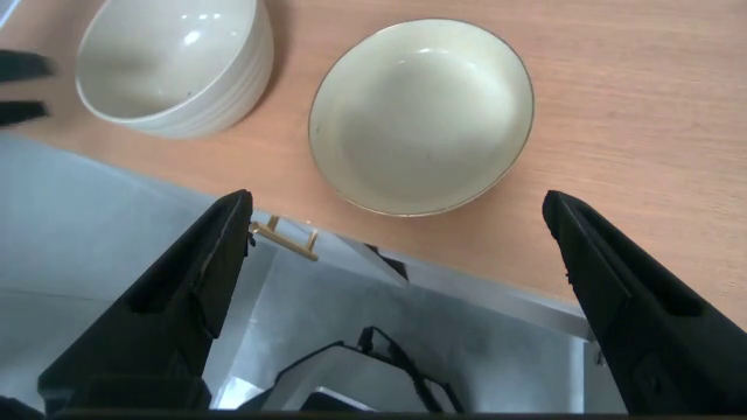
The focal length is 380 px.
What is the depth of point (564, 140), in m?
0.24
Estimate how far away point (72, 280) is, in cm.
59.7
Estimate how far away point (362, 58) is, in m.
0.28
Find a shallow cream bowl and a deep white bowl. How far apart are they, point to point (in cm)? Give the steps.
Shallow cream bowl: pixel (421, 114), depth ≈ 26.6 cm
Deep white bowl: pixel (175, 64), depth ≈ 31.1 cm
Difference in the image plane ≈ 20.3 cm
Depth difference = 31.1 - 26.6 = 4.5 cm
Straight-line distance = sqrt(difference in the image plane^2 + depth difference^2) = sqrt(20.3^2 + 4.5^2) = 20.8 cm
